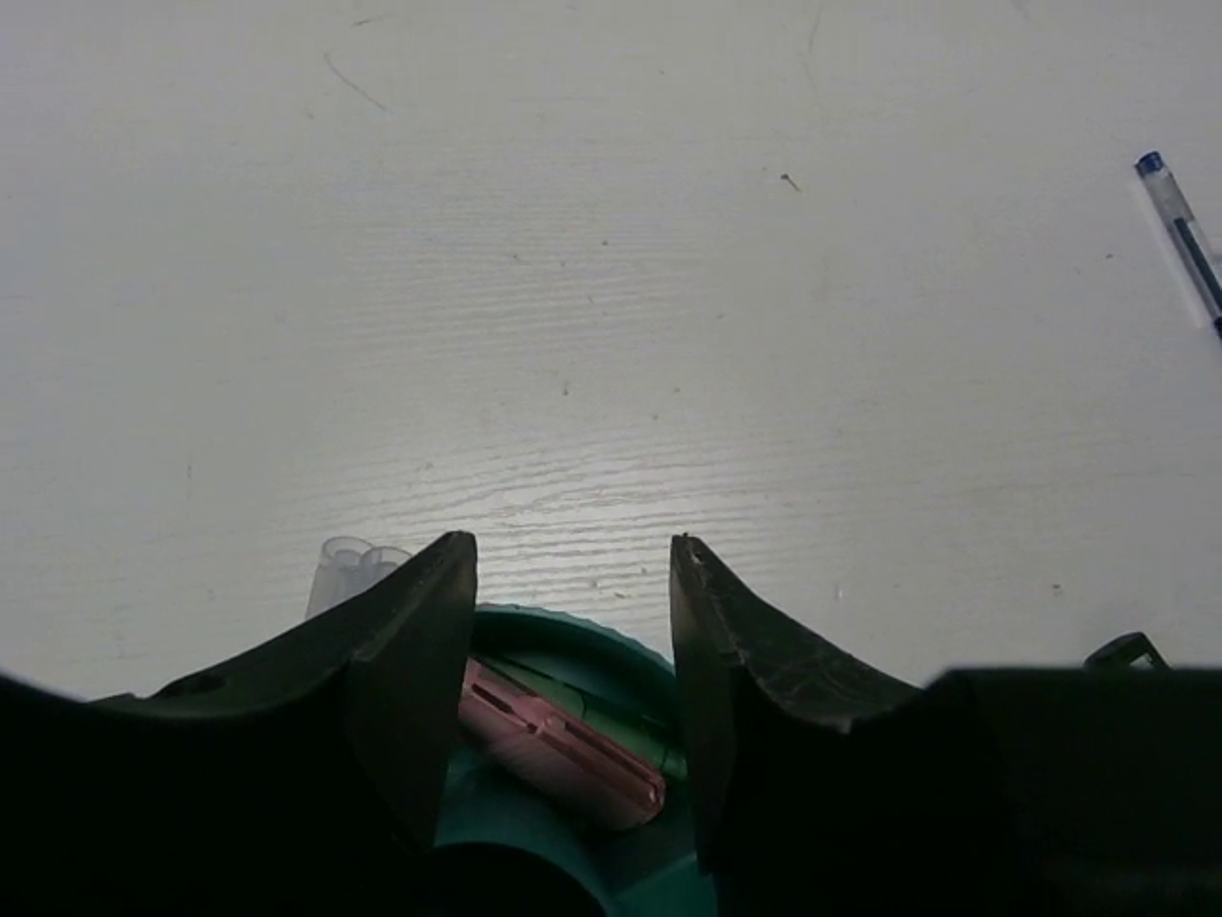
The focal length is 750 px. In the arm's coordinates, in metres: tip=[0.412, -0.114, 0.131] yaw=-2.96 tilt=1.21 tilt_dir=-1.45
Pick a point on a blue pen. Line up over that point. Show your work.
Blue pen: at (1173, 209)
Going straight down, the gripper lands at: (532, 620)
Offset right in the image ≈ 0.294 m
Offset up in the image ≈ 0.192 m
Image right, in the arm's axes = (cos(yaw), sin(yaw)) = (cos(-2.96), sin(-2.96)) = (-0.984, -0.181)
Image up, in the arm's axes = (-sin(yaw), cos(yaw)) = (0.181, -0.984)
Move = offset right × image right + offset up × image up = 0.294 × (-0.984, -0.181) + 0.192 × (0.181, -0.984) = (-0.255, -0.242) m
New position = tip + move = (0.412, -0.114) + (-0.255, -0.242) = (0.157, -0.356) m
Distance to move = √((-0.255)² + (-0.242)²) = 0.352 m
Already lined up (within 0.02 m)? 0.352 ≥ 0.02, so no
